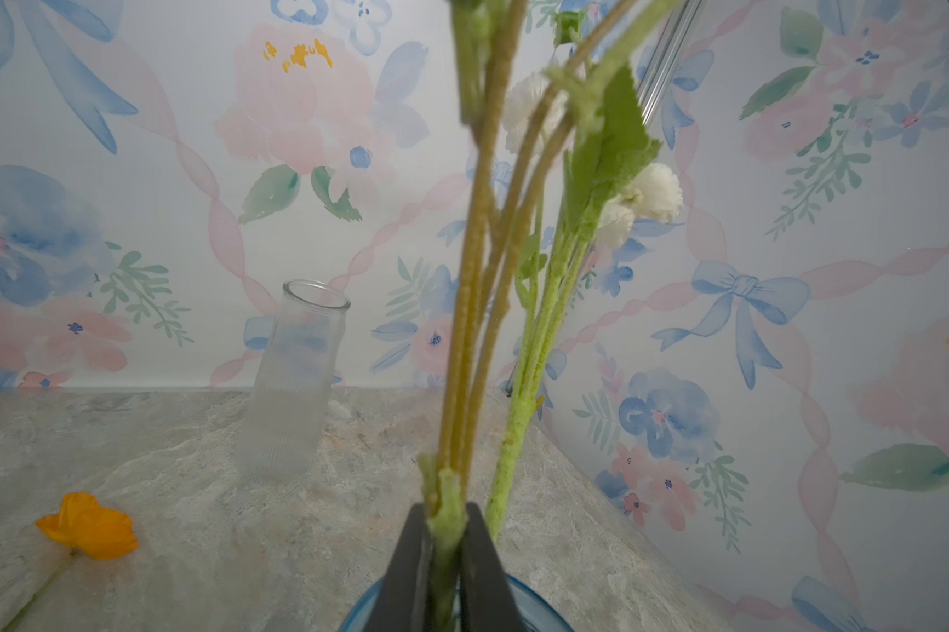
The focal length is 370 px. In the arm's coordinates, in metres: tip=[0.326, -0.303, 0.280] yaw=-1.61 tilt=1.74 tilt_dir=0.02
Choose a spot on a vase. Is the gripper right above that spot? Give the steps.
Vase: pixel (274, 450)
Going straight down, the gripper lands at: (440, 524)
Gap right in the image ≈ -0.110 m
Gap up in the image ≈ 0.276 m
Image right, in the arm's axes = (cos(yaw), sin(yaw)) = (cos(-1.61), sin(-1.61)) = (-0.039, -0.999)
Image up, in the arm's axes = (-sin(yaw), cos(yaw)) = (0.999, -0.039)
Move = gap right × image right + gap up × image up = -0.110 × (-0.039, -0.999) + 0.276 × (0.999, -0.039) = (0.280, 0.099) m
New position = tip + move = (0.326, -0.303) + (0.280, 0.099) = (0.606, -0.204) m
Distance to move = √(0.280² + 0.099²) = 0.297 m
Lined up (within 0.02 m)? 0.297 ≥ 0.02, so no
